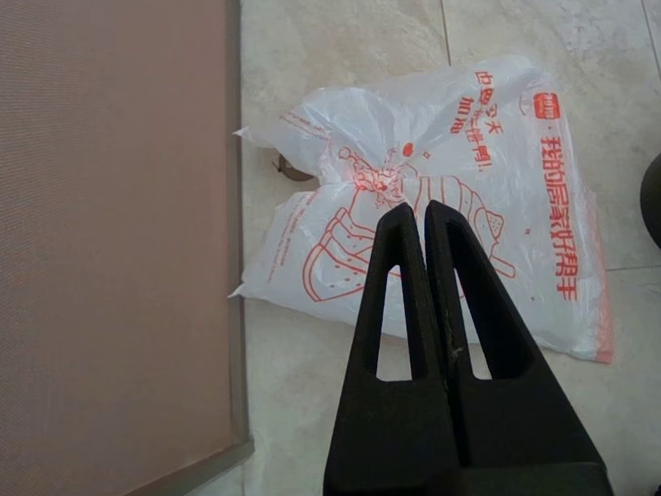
[request] Work out whether the point at (72, 158) or the point at (177, 400) is the more distant one.
a. the point at (72, 158) b. the point at (177, 400)
[reply] b
[request] Say which is nearer to the lens: the point at (108, 271) or the point at (4, 15).
a. the point at (4, 15) b. the point at (108, 271)
[reply] a
[request] How far is the point at (39, 259) from where the picture was taken?
a. 3.8 centimetres b. 16.4 centimetres c. 7.9 centimetres d. 34.1 centimetres
[reply] d
[request] How far back from the lens is the point at (96, 58)?
a. 87.9 centimetres b. 186.3 centimetres c. 41.4 centimetres
[reply] c
[request] From the camera, how far is the point at (312, 104)?
a. 57.6 centimetres b. 117.9 centimetres
[reply] a
[request] how far apart the point at (177, 400) and the point at (4, 15)
a. 20.8 centimetres b. 32.4 centimetres
[reply] b
